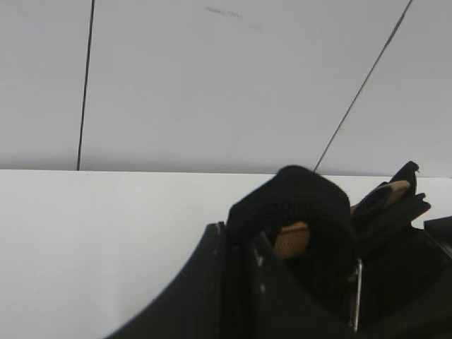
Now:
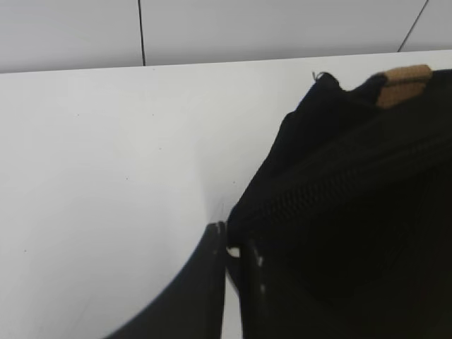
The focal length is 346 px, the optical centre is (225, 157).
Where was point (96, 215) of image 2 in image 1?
out of view
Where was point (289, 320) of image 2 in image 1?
on the gripper
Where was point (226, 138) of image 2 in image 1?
[153, 248]
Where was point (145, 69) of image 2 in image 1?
[78, 174]
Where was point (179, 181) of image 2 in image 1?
[98, 296]
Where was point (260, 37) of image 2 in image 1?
[194, 151]
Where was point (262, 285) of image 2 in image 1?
on the gripper
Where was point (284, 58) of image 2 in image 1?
[215, 170]
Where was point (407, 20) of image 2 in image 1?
[318, 147]
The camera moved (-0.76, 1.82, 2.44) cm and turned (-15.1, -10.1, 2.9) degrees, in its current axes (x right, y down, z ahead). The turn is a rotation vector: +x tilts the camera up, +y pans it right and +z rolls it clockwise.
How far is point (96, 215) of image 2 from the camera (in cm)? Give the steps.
Same point in image 1: out of view, so can't triangulate
Depth ≈ 29.6 cm
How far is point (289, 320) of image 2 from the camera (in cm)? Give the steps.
Same point in image 1: it moves with the camera, so can't triangulate
Depth ≈ 6.7 cm
